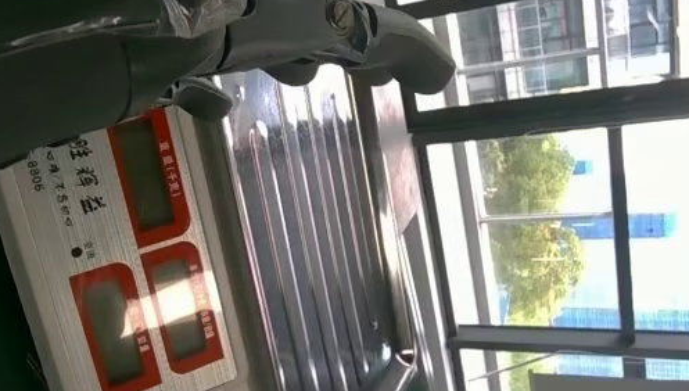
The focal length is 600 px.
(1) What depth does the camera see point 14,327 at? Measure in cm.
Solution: 26.7 centimetres
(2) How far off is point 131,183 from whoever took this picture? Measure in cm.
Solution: 26.9 centimetres
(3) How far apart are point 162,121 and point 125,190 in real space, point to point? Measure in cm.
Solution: 3.7 centimetres
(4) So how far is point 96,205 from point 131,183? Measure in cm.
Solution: 1.9 centimetres
